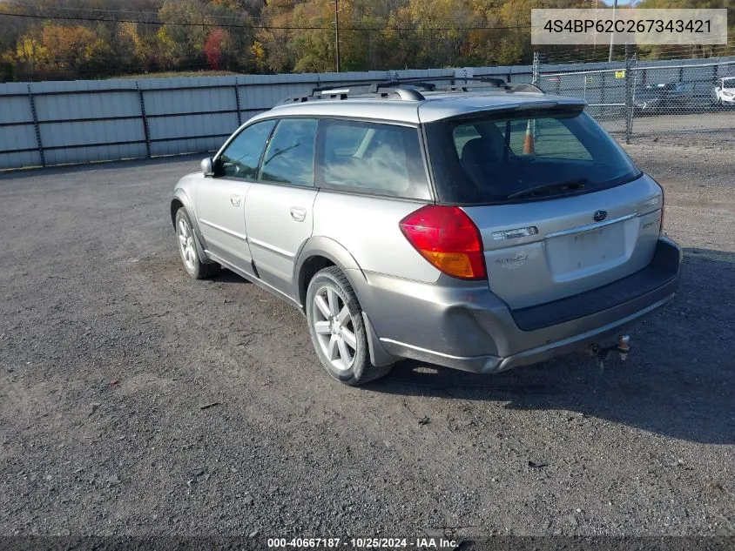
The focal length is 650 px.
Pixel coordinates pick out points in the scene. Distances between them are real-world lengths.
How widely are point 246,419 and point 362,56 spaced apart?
195 ft

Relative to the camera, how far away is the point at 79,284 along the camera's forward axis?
21.8ft

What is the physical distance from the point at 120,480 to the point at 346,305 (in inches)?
60.4

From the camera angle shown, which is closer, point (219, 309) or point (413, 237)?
point (413, 237)

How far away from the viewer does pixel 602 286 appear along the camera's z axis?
12.0ft

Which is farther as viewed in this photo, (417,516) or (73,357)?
(73,357)

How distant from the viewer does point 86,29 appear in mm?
59764

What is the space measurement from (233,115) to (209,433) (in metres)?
19.3

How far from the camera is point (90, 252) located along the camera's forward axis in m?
7.98

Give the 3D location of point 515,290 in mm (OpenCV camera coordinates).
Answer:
(752, 75, 3307)

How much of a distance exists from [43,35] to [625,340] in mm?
64323

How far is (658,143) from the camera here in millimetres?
15466

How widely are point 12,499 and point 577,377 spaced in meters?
3.21

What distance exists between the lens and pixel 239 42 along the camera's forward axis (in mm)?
63429

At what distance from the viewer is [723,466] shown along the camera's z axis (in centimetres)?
312

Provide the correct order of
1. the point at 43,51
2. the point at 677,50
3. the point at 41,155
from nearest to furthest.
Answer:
the point at 41,155 → the point at 677,50 → the point at 43,51

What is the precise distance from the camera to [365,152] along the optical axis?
3.94 m

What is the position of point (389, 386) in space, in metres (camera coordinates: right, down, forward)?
(0.14, 0.70, 4.12)

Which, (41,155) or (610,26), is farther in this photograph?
(610,26)

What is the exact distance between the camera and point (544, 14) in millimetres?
52009

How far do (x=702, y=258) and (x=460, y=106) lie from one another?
12.4 feet

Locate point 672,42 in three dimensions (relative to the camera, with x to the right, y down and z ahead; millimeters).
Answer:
(21266, -16261, 45264)

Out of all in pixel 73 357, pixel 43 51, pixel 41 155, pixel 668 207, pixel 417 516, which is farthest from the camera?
pixel 43 51
